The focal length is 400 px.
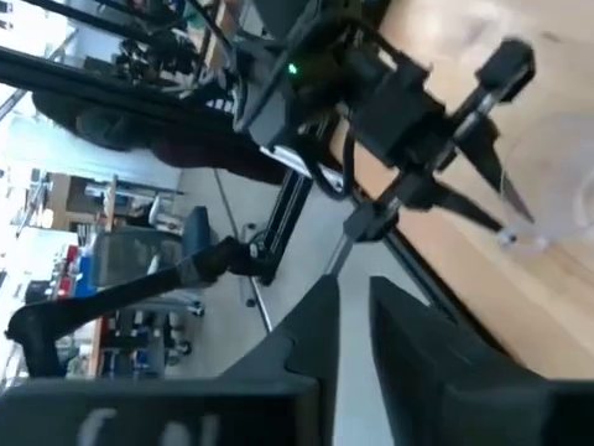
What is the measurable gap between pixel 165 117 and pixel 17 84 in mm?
170

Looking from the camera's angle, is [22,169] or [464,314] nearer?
[464,314]

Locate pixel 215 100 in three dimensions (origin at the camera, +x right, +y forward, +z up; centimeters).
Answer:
(-11.9, 60.3, 18.1)

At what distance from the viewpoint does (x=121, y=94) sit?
54.1 cm

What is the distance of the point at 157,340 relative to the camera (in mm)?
4044

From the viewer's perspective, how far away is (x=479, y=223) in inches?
11.03

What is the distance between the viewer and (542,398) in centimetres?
3.6

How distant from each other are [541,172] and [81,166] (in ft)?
16.727

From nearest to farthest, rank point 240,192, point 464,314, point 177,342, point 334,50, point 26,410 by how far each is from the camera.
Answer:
point 26,410 → point 334,50 → point 464,314 → point 240,192 → point 177,342

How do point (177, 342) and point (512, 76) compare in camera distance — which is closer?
point (512, 76)

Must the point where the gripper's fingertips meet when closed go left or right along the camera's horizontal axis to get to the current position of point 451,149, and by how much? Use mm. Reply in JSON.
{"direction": "right", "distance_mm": 90}

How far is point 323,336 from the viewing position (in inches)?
2.75

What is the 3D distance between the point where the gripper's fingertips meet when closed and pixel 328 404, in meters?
0.042

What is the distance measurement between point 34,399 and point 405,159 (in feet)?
0.858

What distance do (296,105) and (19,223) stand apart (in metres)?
5.023

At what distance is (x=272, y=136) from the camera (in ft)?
0.950

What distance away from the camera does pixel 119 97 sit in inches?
21.30

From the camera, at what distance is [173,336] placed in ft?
14.770

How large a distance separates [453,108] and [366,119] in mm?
212

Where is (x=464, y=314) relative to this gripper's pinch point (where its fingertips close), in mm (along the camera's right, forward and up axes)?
(141, 261, -68)

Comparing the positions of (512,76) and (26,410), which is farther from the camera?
(512,76)

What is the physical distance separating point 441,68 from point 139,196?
4832mm

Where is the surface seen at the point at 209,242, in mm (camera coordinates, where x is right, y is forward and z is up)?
(-609, 2881, -134)

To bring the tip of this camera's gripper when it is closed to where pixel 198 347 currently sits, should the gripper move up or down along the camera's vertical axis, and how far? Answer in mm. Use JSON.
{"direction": "down", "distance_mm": 1275}

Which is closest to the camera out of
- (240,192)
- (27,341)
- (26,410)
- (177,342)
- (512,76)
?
(26,410)

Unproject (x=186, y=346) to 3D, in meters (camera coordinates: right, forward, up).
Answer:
(-1.222, 4.545, -1.367)

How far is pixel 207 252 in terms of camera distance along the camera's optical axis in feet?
2.302
